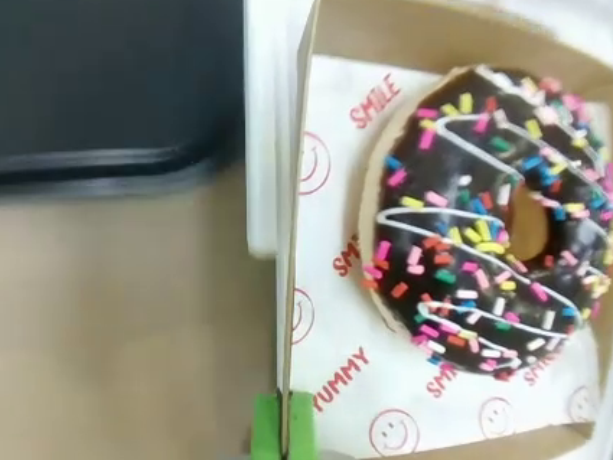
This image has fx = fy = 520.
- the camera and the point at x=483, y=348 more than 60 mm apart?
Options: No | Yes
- Yes
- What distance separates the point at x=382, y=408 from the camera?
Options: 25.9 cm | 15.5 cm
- 15.5 cm
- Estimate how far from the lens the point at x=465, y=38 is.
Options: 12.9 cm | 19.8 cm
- 12.9 cm
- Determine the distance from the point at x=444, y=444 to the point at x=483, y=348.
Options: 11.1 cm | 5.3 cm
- 5.3 cm
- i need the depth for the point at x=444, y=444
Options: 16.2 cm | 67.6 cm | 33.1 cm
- 16.2 cm
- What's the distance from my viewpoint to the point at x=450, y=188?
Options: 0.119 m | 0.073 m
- 0.119 m
